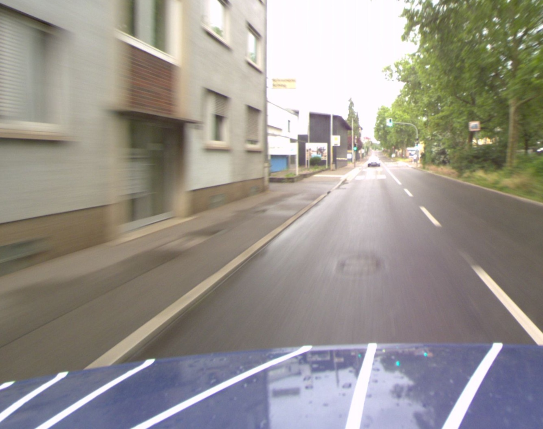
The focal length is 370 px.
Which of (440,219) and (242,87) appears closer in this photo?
(440,219)

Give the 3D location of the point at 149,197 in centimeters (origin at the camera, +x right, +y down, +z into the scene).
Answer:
(-257, -45, 949)

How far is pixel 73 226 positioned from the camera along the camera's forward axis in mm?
6610

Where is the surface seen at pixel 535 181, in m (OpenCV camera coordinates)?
(8.69, -0.93, 10.53)

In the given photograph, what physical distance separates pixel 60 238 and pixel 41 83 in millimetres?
2194

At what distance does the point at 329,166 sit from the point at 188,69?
2890 cm

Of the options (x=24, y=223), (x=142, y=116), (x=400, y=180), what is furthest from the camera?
(x=400, y=180)

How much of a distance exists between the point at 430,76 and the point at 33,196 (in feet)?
77.6

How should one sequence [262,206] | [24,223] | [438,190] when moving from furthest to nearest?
[438,190], [262,206], [24,223]

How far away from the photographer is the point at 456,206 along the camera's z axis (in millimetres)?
10408

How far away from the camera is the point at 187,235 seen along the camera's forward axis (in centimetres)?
841

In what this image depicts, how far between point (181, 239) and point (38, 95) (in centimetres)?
335

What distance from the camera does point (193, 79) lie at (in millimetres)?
9598

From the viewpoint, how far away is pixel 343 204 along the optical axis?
41.3 ft

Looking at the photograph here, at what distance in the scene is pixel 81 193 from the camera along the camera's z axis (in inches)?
263

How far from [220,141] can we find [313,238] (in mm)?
5374

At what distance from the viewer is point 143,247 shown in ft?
24.7

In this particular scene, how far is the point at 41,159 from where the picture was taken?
19.5 feet

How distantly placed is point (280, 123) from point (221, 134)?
17.1m

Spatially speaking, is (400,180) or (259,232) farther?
(400,180)

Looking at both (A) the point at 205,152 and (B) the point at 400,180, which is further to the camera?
(B) the point at 400,180

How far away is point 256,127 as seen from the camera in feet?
47.4

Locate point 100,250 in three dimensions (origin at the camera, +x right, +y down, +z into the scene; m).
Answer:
(-2.61, 0.51, 7.21)
